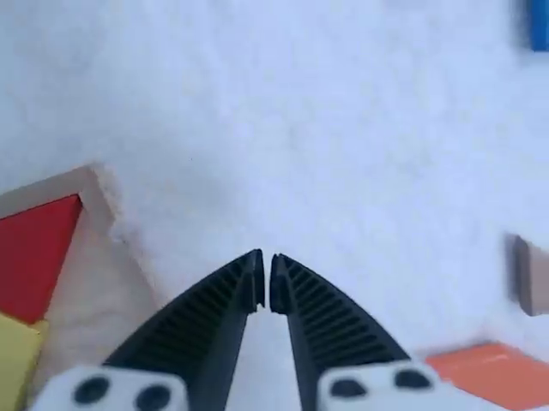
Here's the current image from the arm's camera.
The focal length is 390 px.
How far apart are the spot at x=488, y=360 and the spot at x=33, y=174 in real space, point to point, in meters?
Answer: 0.205m
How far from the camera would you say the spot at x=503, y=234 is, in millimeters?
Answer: 153mm
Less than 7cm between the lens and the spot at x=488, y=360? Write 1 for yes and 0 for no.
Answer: 0
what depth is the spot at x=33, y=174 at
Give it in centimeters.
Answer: 15.6cm
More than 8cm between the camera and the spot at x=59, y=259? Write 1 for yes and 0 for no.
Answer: 1
